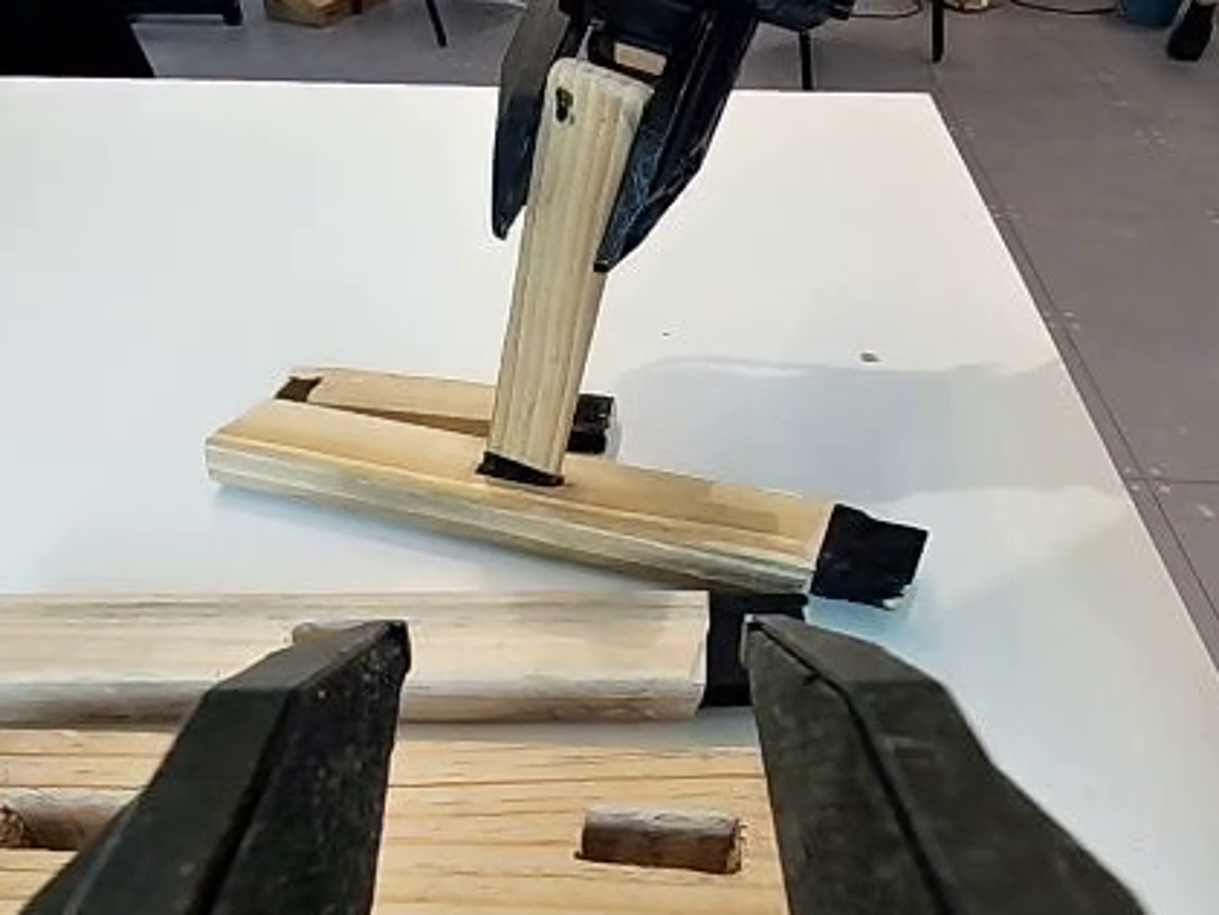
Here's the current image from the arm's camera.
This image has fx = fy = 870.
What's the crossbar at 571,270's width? Approximately 1.0in.
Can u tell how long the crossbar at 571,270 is Approximately 4.6in.
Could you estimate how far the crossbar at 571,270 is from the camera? Approximately 9.5in.
